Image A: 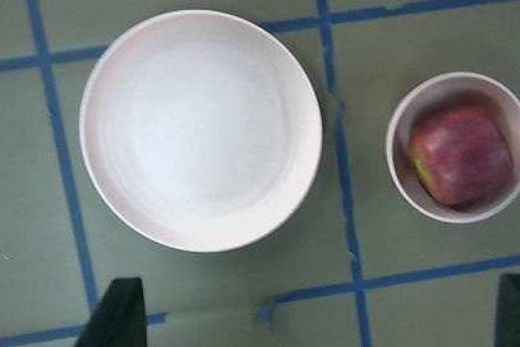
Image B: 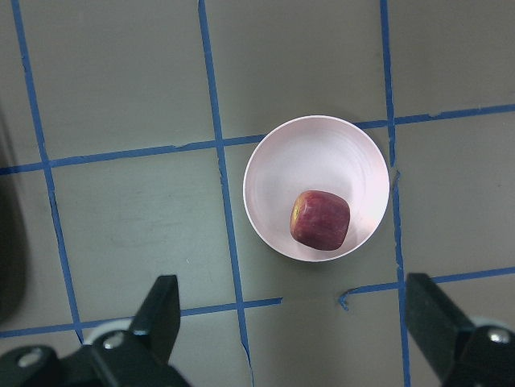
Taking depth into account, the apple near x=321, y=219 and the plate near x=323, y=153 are 0.106 metres apart.
